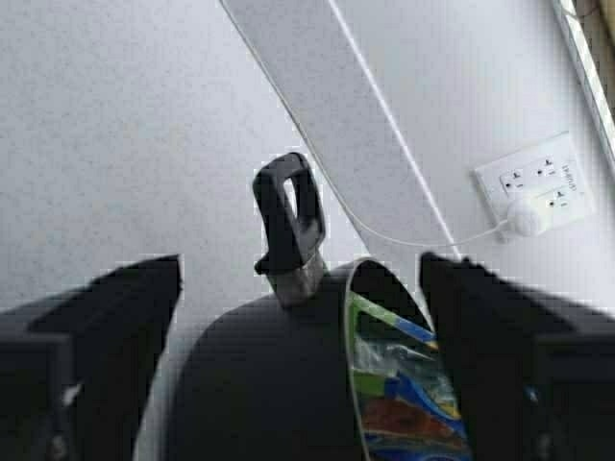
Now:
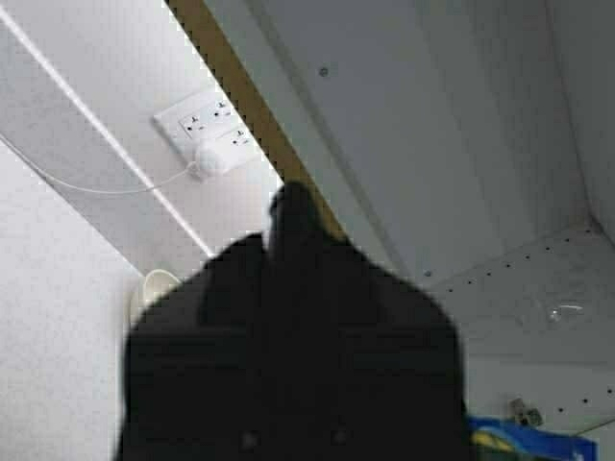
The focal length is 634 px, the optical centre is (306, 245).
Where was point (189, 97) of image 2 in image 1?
[516, 151]
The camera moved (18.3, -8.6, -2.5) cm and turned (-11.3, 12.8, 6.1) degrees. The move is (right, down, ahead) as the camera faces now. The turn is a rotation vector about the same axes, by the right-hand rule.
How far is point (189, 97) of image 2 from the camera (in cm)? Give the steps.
Same point in image 1: (516, 151)
Lens distortion: small
Without the rotation = (516, 151) rotated by (11.3, -12.8, -6.1) degrees = (356, 10)
Shift in x = 356 - 189 = 167 px
Pixels from centre = 356 - 306 = 50 px
Depth = (focal length × move right - pixels from centre × move ahead) / shift = (634 × 18.3 - 50 × (-2.5)) / 167 = (11602.2 - (-125)) / 167 = 11727.2 / 167 = 70.2 cm
